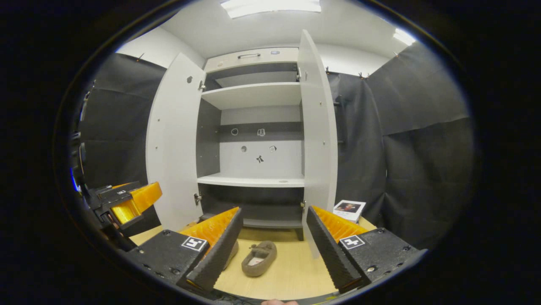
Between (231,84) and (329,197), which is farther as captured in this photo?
(231,84)

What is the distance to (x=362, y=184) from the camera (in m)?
0.940

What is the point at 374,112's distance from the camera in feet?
2.896

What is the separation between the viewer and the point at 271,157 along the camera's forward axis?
75.8cm

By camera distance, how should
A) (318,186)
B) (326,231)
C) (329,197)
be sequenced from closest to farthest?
(326,231) → (329,197) → (318,186)

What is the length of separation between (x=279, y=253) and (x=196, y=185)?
473 mm

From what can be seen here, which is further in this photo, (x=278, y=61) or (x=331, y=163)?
(x=278, y=61)

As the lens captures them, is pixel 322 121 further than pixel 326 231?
Yes

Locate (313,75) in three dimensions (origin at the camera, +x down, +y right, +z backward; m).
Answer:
(-0.235, 0.110, -0.281)

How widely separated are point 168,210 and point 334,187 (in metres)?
0.491

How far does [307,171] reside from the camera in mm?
407

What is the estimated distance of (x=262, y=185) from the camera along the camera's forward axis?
0.479 meters

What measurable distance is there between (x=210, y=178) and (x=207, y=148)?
0.625 ft

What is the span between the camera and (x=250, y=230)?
58.2 centimetres

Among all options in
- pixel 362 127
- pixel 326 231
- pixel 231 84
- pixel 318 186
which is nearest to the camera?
pixel 326 231

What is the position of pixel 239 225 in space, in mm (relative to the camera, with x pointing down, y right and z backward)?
(83, -33, -123)

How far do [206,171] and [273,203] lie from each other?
1.334 feet

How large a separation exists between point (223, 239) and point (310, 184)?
32.2cm

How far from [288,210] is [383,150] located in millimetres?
1006

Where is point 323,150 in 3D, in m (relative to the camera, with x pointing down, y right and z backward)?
(-0.012, 0.106, -0.258)

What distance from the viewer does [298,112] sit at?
0.729 meters

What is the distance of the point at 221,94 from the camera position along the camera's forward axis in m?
0.553

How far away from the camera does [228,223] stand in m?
0.107
